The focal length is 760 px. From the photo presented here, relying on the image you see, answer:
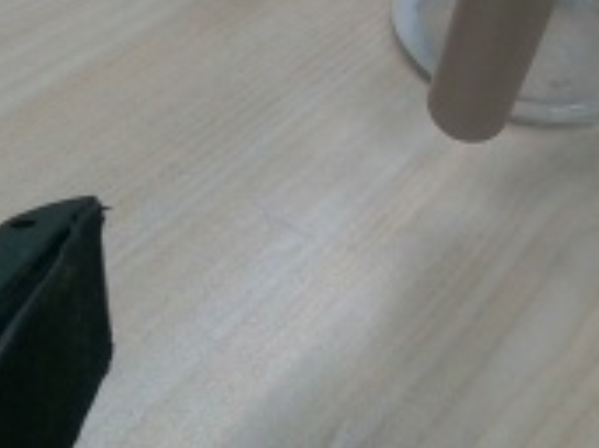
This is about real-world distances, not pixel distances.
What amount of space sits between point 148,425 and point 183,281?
0.031 m

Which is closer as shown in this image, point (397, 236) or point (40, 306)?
point (40, 306)

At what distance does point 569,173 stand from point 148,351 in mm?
111

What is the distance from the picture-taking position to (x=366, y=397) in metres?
0.148

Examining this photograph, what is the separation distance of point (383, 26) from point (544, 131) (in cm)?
5.6

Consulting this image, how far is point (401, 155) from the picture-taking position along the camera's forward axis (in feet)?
0.615

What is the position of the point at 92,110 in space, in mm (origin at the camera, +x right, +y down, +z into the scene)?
(-50, -28, 187)

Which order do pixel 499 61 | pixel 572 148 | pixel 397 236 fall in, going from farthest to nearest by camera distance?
pixel 572 148
pixel 397 236
pixel 499 61

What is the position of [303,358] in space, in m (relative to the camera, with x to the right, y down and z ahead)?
(0.001, 0.026, 0.152)

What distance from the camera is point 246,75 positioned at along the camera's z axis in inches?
7.87

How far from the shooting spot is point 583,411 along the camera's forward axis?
0.150 meters

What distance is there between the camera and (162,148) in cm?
18.2

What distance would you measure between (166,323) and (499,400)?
0.222 ft

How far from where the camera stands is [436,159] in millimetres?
187

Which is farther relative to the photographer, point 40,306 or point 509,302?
point 509,302

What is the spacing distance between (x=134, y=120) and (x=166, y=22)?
3.9 cm

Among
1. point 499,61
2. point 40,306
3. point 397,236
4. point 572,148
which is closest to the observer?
point 40,306

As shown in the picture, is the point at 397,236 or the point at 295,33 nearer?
the point at 397,236

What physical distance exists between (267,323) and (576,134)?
100mm

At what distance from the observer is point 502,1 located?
136mm

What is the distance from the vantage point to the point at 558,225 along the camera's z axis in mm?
178

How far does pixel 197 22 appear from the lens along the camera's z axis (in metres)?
0.211

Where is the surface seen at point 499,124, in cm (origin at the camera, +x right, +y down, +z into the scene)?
(4.2, -2.1, 15.7)
